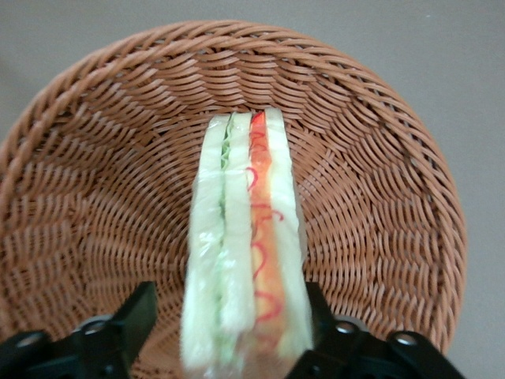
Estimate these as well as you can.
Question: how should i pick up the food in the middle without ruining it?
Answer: grip it gently by the sides of its wrapper so the soft bread doesn't get squashed.

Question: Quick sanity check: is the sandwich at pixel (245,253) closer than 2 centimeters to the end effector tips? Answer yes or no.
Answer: no

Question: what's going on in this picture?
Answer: a plastic-wrapped sandwich is in a round brown wicker basket, with black gripper fingers reaching in from the bottom.

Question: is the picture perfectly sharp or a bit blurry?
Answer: a bit blurry

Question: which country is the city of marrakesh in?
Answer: morocco

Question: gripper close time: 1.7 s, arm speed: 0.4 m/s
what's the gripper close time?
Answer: 1.7 s

